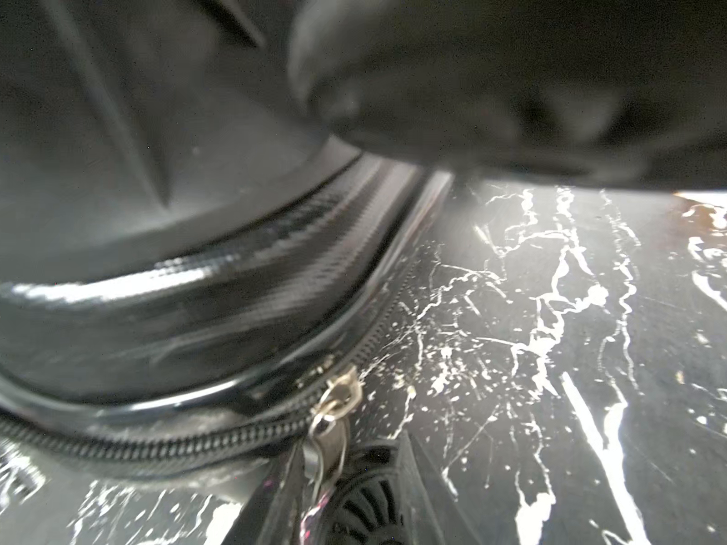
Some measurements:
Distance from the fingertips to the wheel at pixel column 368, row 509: 3.3 centimetres.
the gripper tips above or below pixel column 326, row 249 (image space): Below.
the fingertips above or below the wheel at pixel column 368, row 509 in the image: Above.
